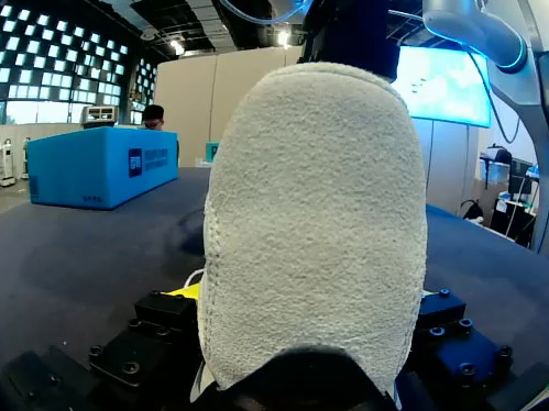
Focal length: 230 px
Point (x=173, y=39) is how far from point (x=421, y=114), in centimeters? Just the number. 580.7
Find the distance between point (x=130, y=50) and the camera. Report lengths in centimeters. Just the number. 401.8
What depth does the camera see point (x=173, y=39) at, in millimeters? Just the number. 4292
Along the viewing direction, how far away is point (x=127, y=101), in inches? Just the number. 175.4
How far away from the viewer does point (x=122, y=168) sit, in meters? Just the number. 0.367
